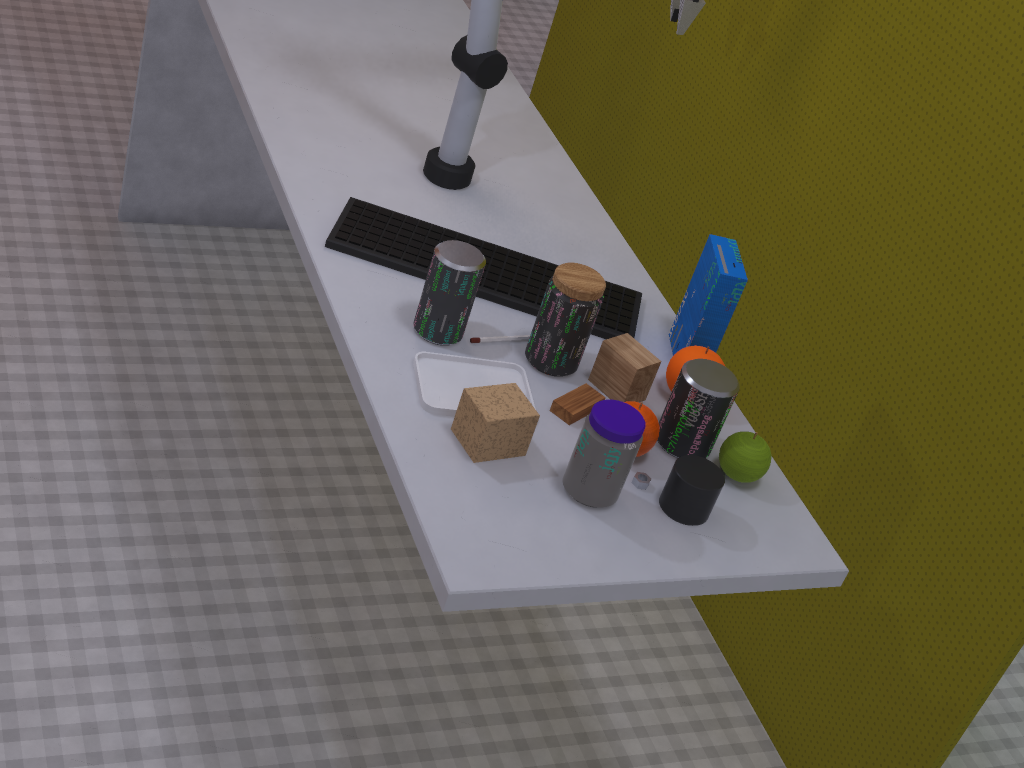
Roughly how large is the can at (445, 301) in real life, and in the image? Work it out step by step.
Actual span ≈ 13.4 cm
Edges: (433, 343), (464, 242)
Apparent span = sqrt((464 - 433)^2 + (343 - 242)^2) = 106 px
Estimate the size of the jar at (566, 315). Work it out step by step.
Actual span ≈ 14.7 cm
Edges: (545, 373), (585, 265)
Apparent span = sqrt((585 - 545)^2 + (373 - 265)^2) = 115 px
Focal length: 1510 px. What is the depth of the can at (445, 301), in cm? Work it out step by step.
Distance from the camera = focal length * actual span / apparent span = 1510 * 13.4 / 106 = 190.9 cm
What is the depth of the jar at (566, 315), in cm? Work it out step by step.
Distance from the camera = focal length * actual span / apparent span = 1510 * 14.7 / 115 = 193.0 cm
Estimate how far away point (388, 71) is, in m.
2.52
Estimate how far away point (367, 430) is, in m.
2.87
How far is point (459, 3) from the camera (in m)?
2.83
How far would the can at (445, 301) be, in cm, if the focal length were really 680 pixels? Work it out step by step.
Distance from the camera = focal length * actual span / apparent span = 680 * 13.4 / 106 = 86.0 cm
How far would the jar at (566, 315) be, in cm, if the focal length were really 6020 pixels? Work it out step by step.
Distance from the camera = focal length * actual span / apparent span = 6020 * 14.7 / 115 = 769.5 cm
